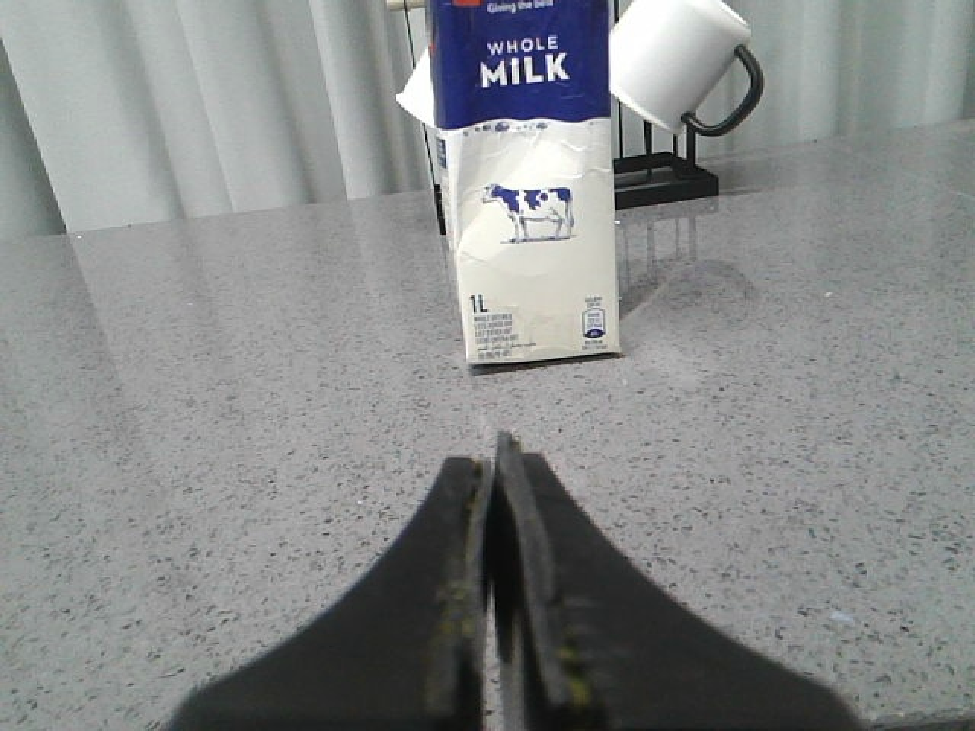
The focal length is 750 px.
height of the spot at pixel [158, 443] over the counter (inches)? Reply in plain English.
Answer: It's 0.0 in up.
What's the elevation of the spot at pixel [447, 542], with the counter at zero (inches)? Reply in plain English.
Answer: Its height is 4.0 in.
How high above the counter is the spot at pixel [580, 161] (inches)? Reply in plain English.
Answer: It's 3.7 in up.
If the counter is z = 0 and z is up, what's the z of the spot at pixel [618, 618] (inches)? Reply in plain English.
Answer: Its height is 4.1 in.
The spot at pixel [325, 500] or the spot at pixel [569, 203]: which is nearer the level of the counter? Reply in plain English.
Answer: It's the spot at pixel [325, 500].
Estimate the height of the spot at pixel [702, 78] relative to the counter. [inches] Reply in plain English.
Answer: It's 3.7 in up.
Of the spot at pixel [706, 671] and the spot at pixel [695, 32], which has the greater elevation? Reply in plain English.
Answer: The spot at pixel [695, 32] is higher.
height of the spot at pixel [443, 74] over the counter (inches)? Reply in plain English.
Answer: Its height is 5.4 in.
